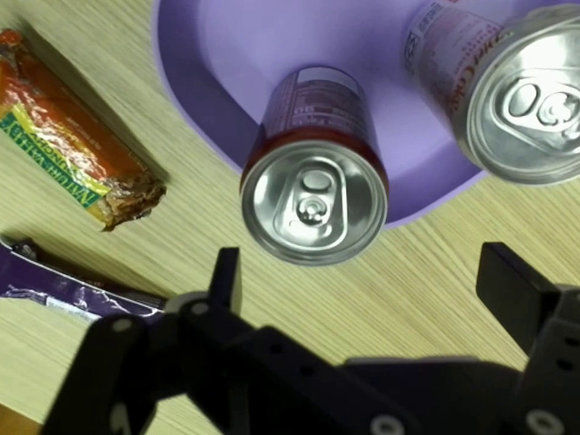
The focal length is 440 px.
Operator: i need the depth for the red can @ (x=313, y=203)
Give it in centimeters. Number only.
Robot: 15.2
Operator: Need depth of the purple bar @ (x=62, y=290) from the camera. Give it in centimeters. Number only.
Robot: 29.6
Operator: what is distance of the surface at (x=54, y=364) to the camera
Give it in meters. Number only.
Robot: 0.373
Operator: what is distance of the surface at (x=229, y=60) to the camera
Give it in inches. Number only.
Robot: 9.4
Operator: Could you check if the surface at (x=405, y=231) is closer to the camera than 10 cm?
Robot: No.
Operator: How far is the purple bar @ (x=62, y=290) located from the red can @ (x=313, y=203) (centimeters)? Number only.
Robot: 22.4
